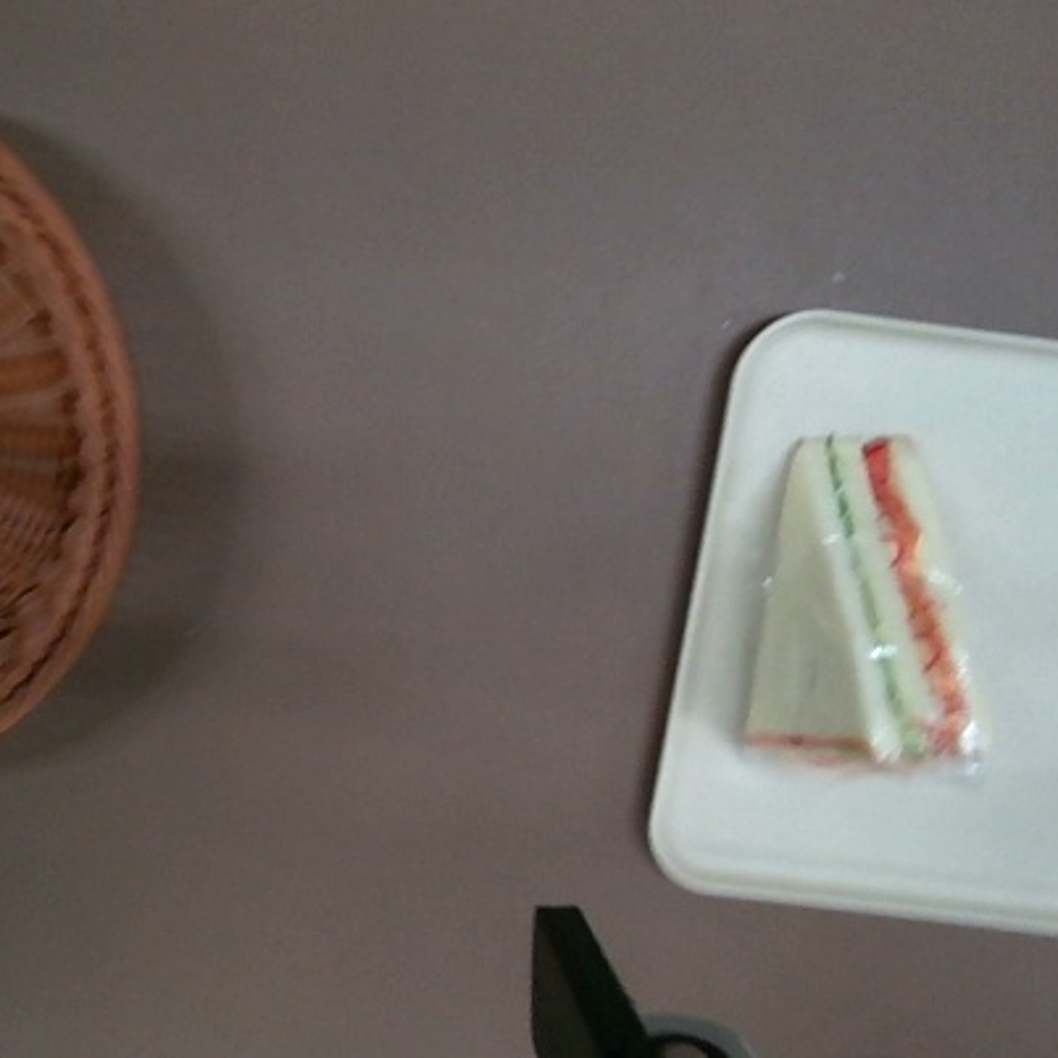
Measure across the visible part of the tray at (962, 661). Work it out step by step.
Actual size ≈ 27.0 cm
Edge pixels: (931, 920), (1002, 334)
Size in pixels = √((1002 - 931)² + (920 - 334)²) = 590 px
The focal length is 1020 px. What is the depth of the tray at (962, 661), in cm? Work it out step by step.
Depth = focal length · actual size / size in pixels = 1020 · 27.0 / 590 = 46.7 cm
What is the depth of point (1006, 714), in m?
0.46
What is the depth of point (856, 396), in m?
0.44
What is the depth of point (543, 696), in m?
0.47
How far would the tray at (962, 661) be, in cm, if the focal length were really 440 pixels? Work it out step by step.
Depth = focal length · actual size / size in pixels = 440 · 27.0 / 590 = 20.1 cm
